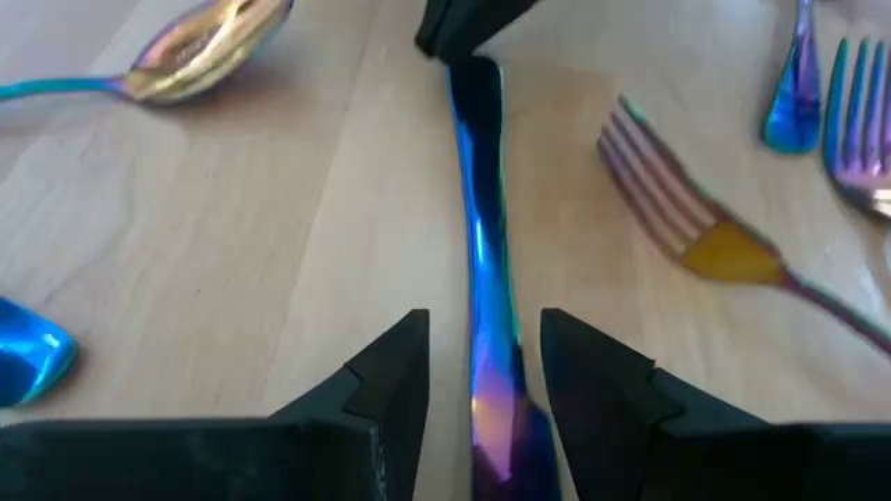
If every pixel's x were replaced by width minus x, which side would the fork at (x=698, y=238) land on, right or left?
left
If the fork at (x=698, y=238) were exchanged with the knife at (x=479, y=238), would the fork at (x=698, y=238) have to travel leftward in the camera's view?
yes
